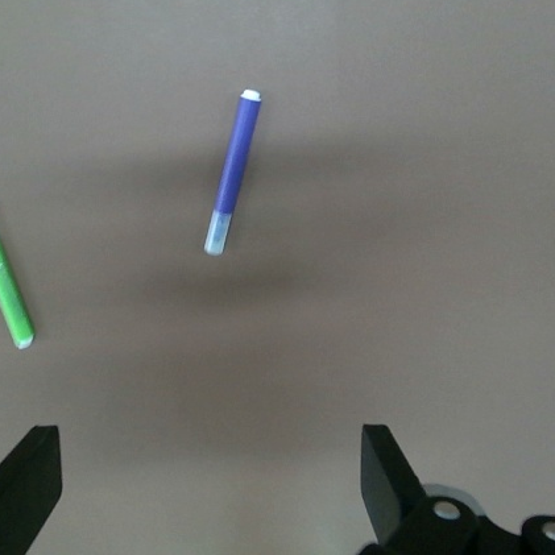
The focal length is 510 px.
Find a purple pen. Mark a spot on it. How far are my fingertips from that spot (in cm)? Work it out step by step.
Where the fingertips would meet: pixel (212, 437), depth ≈ 16.4 cm
Purple pen: pixel (249, 99), depth ≈ 38.1 cm
Forward = object depth - fingertip depth = 38.1 - 16.4 = 21.7 cm
Right of the fingertips ≈ 1.5 cm
Down from the fingertips ≈ -17.0 cm
Total distance = √(forward² + right² + down²) = √(21.7² + 1.5² + (-17.0)²) = 27.6 cm
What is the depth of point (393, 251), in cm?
42.6
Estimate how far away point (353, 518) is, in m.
0.521
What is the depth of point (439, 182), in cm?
40.7
